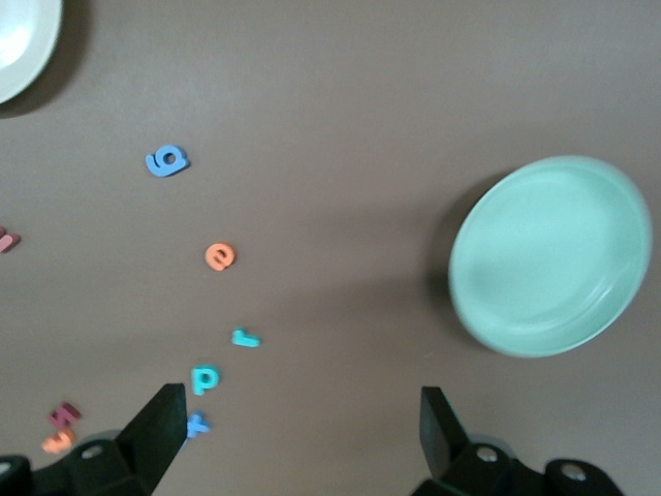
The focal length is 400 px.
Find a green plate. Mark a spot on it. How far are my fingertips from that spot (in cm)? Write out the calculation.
Where the fingertips would meet: pixel (306, 395), depth ≈ 16.4 cm
Green plate: pixel (549, 258), depth ≈ 40.6 cm
Ahead = object depth - fingertip depth = 40.6 - 16.4 = 24.2 cm
Right of the fingertips ≈ 23.2 cm
Down from the fingertips ≈ -5.0 cm
Straight-line distance = sqrt(ahead^2 + right^2 + down^2) = sqrt(24.2^2 + 23.2^2 + (-5.0)^2) = 33.9 cm
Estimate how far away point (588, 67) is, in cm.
36.5
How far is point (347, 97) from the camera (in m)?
0.361
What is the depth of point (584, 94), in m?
0.371
